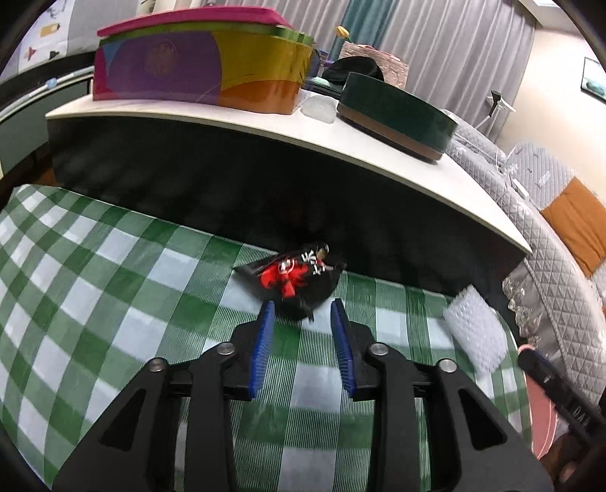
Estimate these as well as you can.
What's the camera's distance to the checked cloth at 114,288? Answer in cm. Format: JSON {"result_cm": 12.6}
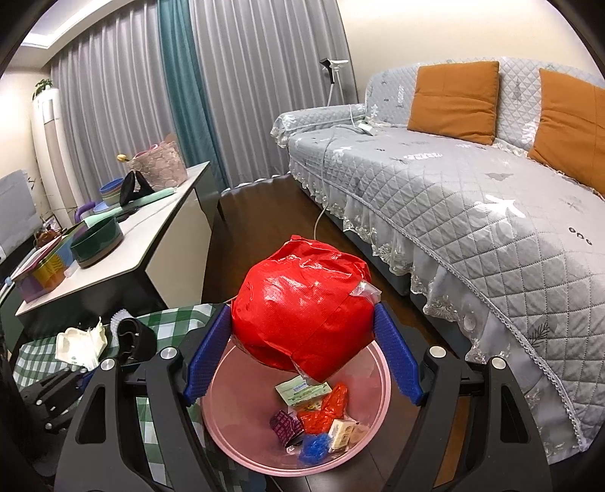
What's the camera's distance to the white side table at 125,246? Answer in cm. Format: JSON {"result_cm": 37.9}
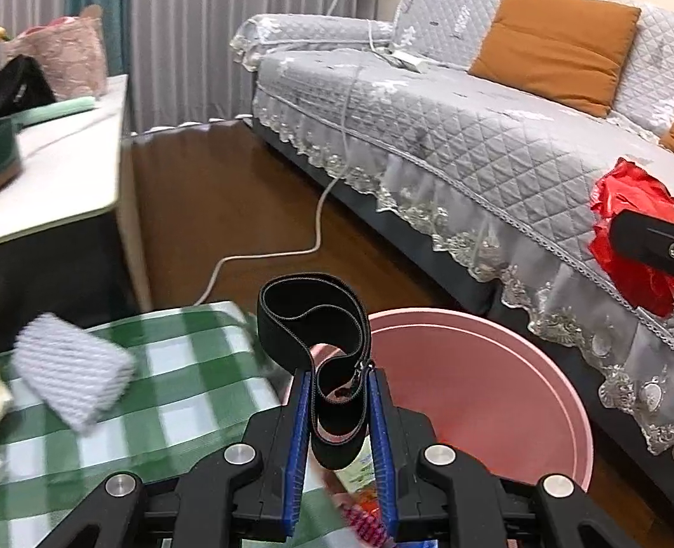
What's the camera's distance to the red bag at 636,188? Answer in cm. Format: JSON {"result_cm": 14.1}
